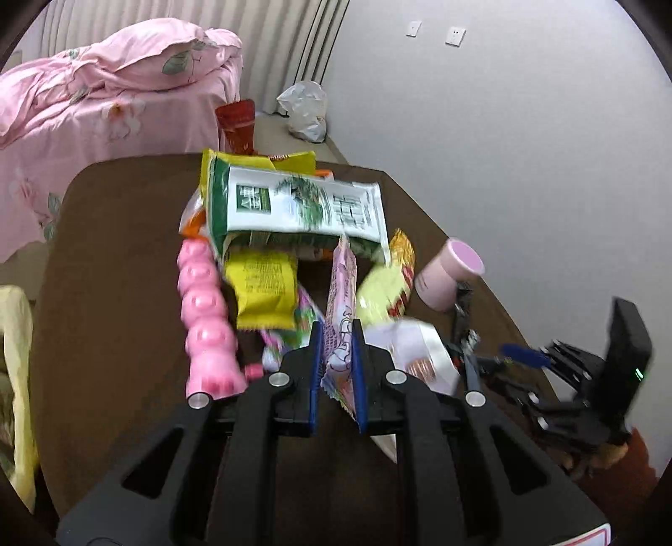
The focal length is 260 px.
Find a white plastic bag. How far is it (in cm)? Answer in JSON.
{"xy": [304, 109], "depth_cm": 149.3}
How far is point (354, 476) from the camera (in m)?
0.13
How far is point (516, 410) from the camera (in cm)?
20.0
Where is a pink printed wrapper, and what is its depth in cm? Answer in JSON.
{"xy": [342, 294], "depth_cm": 13.3}
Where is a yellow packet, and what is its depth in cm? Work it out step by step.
Location: (263, 289)
Edge pixels: (233, 288), (298, 289)
Size in the image = √((298 - 233)² + (289 - 288)²) = 65 px
Physical size ≈ 4.6 cm
Distance = focal length · physical size / size in the image = 260 · 4.6 / 65 = 18.4 cm
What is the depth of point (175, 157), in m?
0.29
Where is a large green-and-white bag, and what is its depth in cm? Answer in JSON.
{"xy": [293, 206], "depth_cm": 19.6}
